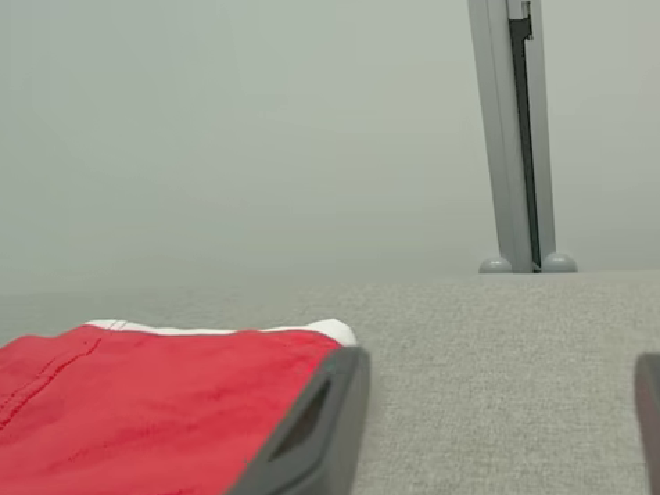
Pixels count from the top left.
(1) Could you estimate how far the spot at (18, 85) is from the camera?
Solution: The depth is 0.900 m.
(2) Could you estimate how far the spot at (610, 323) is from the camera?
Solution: The depth is 0.351 m.
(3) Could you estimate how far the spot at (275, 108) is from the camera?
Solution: The depth is 0.782 m.
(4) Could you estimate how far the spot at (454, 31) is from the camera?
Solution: The depth is 0.672 m.
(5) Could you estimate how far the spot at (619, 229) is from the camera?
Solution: The depth is 0.686 m.
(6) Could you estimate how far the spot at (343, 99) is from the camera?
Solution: The depth is 0.747 m.
